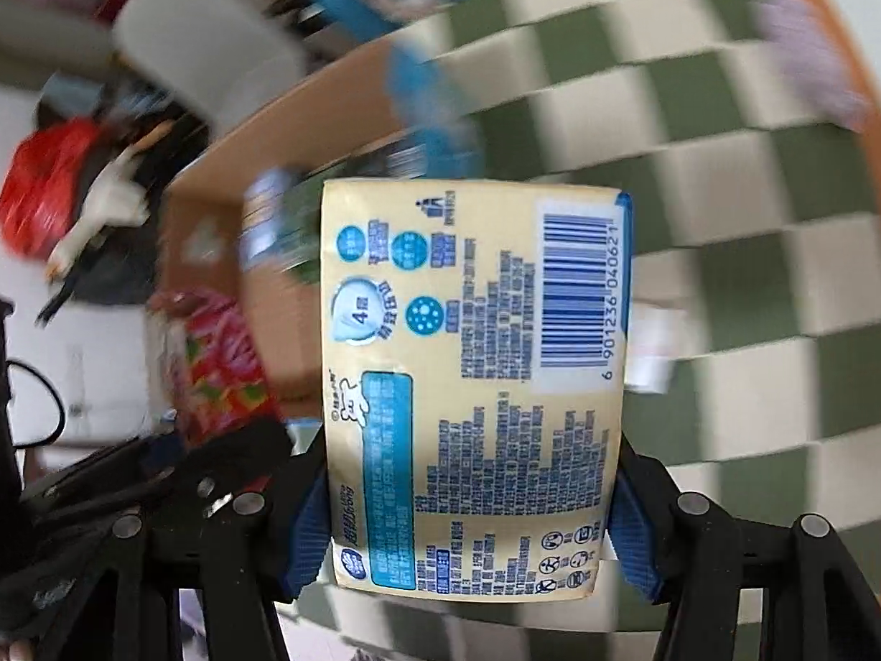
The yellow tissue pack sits three inches from the camera.
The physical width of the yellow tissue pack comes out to two inches.
